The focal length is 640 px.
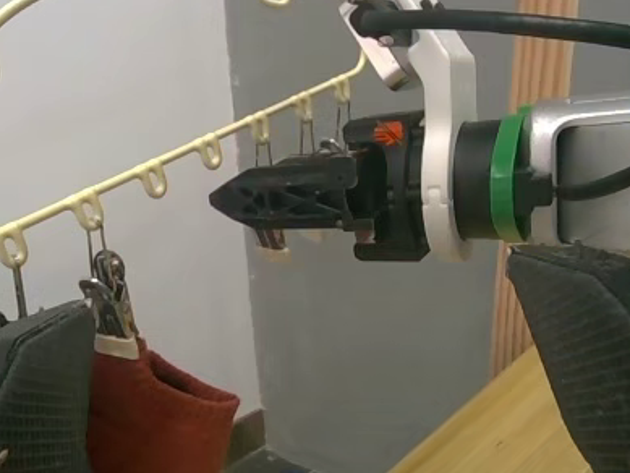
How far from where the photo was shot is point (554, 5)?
1.728ft

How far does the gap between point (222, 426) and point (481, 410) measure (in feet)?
0.852

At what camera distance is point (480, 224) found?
0.253 metres

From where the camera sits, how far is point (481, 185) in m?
0.247

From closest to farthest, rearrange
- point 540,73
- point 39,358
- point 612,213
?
point 39,358
point 612,213
point 540,73

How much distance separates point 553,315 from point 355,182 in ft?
0.554

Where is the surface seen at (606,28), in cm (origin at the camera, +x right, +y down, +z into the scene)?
(8.9, -6.4, 20.7)

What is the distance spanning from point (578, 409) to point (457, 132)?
178 millimetres

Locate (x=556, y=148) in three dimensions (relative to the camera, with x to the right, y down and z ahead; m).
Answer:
(0.086, -0.032, 0.240)

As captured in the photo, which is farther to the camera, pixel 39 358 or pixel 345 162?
pixel 345 162

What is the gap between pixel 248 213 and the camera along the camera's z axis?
0.960ft

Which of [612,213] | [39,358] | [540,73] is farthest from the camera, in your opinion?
[540,73]

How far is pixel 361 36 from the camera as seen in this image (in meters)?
0.243

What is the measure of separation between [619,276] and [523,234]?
169mm

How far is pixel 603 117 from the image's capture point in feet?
0.767

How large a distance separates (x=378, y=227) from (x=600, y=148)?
0.087 m

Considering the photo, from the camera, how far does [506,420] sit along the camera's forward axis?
1.640 ft

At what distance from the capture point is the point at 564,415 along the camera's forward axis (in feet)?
0.316

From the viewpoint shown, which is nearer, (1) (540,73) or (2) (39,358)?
(2) (39,358)

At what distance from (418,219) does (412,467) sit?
10.03 inches

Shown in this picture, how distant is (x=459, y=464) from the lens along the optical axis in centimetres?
45.9

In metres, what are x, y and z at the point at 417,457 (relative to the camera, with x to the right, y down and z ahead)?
(0.072, 0.159, 0.462)
